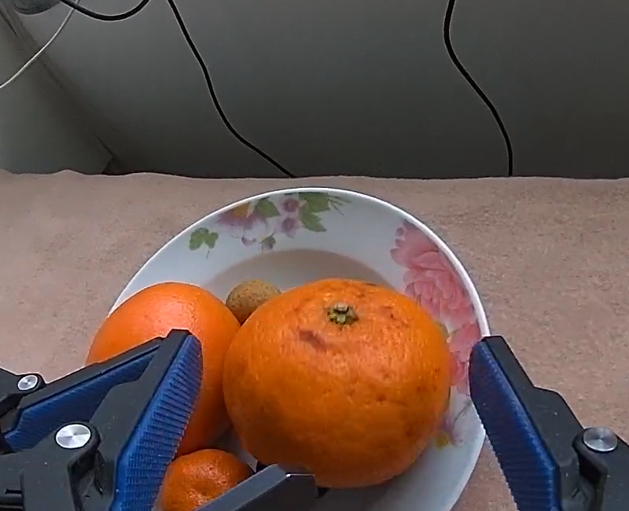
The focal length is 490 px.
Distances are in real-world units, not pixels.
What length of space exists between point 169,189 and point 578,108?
11.75 inches

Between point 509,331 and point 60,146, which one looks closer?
point 509,331

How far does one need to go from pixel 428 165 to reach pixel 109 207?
267 millimetres

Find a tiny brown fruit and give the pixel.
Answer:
(251, 299)

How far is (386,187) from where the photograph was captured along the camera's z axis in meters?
0.244

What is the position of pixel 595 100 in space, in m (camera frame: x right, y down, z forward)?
(0.205, -0.110, 0.296)

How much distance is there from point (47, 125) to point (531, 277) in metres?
0.567

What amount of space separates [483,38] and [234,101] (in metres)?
0.233

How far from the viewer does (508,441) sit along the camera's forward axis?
0.086m

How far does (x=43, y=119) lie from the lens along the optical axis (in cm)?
51.6

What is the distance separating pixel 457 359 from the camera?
0.158 m

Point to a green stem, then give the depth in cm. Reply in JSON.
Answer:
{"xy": [341, 314], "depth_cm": 13.7}

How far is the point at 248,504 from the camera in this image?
8.4cm

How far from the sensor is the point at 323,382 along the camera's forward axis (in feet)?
0.407

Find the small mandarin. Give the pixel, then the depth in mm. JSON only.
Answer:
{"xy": [203, 479], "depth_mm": 147}

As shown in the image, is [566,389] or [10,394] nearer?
[10,394]

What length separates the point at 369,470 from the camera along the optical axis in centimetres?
12.4

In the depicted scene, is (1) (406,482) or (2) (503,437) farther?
(1) (406,482)

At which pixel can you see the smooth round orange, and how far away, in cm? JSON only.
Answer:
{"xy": [156, 322], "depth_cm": 16.6}

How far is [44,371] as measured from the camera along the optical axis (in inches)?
10.35

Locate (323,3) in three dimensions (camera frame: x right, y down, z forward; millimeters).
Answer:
(5, -177, 309)
